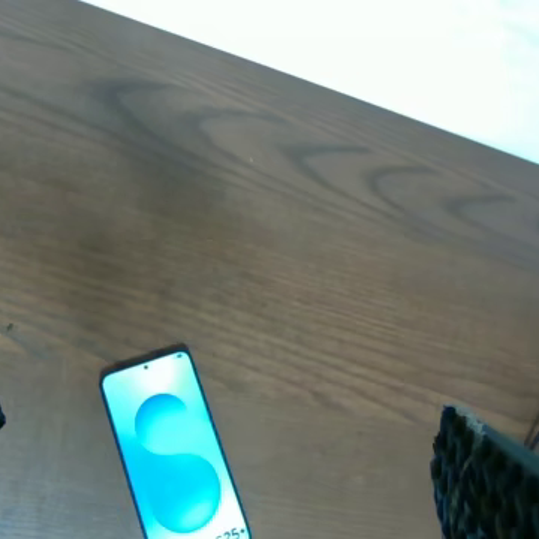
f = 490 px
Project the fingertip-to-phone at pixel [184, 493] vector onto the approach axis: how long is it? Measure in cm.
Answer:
18.1 centimeters in the pointing direction.
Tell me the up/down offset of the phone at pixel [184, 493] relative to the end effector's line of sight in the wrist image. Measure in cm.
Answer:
Looks like 23.7 centimeters down.
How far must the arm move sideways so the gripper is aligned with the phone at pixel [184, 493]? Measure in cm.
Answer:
It comes to 2.3 centimeters to the left.
